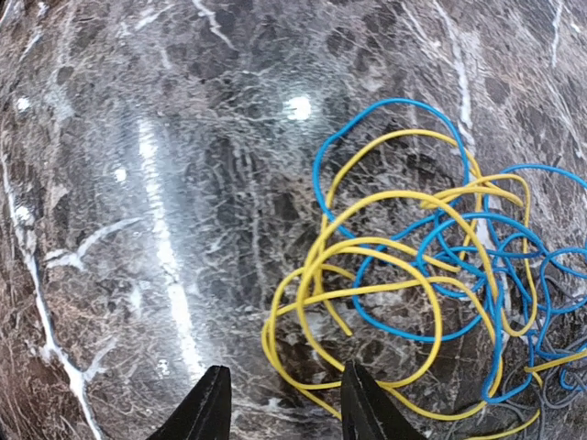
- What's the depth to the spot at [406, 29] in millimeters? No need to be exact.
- Roughly 135 mm.
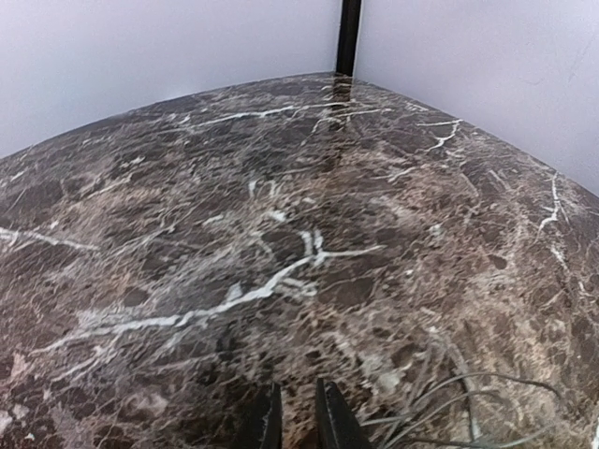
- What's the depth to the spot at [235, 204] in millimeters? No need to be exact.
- Roughly 240 mm.
